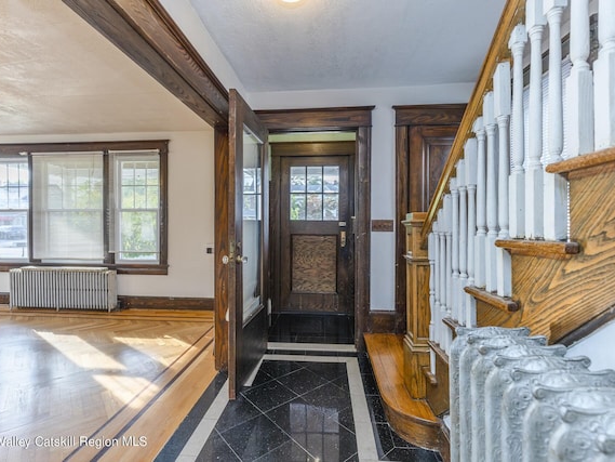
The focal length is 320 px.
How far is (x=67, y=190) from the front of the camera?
14.2 feet

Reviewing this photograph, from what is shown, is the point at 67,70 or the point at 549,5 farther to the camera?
the point at 67,70

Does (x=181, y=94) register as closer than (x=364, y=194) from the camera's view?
Yes

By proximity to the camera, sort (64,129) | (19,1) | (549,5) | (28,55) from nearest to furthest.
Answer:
(549,5), (19,1), (28,55), (64,129)

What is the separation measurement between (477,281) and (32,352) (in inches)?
144

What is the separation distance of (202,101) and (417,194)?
208 cm

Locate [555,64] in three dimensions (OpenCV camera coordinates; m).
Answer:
(0.68, -0.46, 0.91)

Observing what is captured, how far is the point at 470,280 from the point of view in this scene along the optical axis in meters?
1.40

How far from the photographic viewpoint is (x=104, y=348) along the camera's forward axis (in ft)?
9.62

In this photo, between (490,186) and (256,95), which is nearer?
(490,186)

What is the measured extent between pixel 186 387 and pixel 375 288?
73.3 inches

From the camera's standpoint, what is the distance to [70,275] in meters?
4.15

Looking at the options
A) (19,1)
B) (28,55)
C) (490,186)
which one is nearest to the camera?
(490,186)

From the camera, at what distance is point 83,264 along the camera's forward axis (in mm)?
4334

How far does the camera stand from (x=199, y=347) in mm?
3050

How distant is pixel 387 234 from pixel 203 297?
2.62 meters

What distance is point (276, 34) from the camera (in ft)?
7.23

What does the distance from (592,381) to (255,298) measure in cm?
237

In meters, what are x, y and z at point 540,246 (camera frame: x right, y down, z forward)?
(0.65, 0.04, 0.91)

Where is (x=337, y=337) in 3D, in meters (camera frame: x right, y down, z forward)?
(0.32, 1.13, 3.40)

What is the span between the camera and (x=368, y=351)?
2.70 m

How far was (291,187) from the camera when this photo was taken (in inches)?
163

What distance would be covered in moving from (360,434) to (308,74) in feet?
8.96
